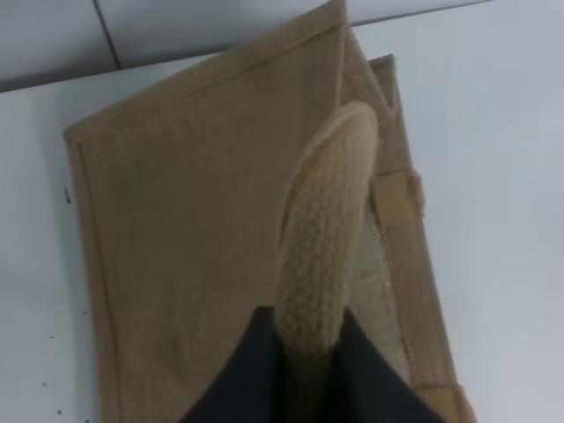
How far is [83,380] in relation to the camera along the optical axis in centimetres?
34.0

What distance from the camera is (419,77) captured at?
0.381 m

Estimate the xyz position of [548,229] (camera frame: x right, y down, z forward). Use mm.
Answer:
(182, 10, 376)

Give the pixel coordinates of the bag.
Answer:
(193, 229)

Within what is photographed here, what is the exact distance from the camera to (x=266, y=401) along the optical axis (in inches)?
3.25

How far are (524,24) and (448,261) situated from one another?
0.190 metres

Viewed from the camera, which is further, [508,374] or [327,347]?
[508,374]

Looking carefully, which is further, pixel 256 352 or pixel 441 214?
pixel 441 214

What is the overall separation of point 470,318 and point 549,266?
69 mm

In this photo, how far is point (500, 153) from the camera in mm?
381

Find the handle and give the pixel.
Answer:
[322,238]

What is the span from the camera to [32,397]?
340 millimetres

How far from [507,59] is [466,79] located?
0.036 m

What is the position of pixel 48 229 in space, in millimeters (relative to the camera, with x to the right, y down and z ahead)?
(-161, 10, 363)

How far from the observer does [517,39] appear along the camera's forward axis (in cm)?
39.9

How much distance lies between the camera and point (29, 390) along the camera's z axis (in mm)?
341

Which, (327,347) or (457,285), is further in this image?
(457,285)

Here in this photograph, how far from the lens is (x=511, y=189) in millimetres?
378

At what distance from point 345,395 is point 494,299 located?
0.304 m
